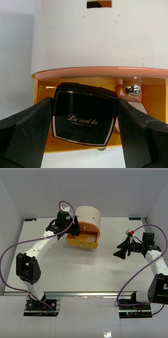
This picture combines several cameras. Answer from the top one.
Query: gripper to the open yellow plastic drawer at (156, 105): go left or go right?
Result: Right.
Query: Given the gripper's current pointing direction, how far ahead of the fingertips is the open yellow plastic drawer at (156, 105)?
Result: 50 millimetres.
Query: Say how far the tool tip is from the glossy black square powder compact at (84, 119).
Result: 22 millimetres.
